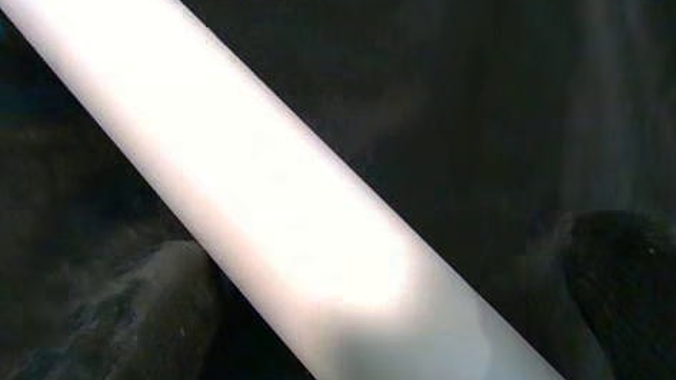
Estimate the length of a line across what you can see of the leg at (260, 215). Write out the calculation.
True size ≈ 2.7 cm
Edge pixels: (216, 261), (327, 148)
Size in pixels = √((327 − 216)² + (261 − 148)²) = 158 px
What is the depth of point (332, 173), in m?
0.098
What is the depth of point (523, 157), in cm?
13.4
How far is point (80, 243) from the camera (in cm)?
11.6
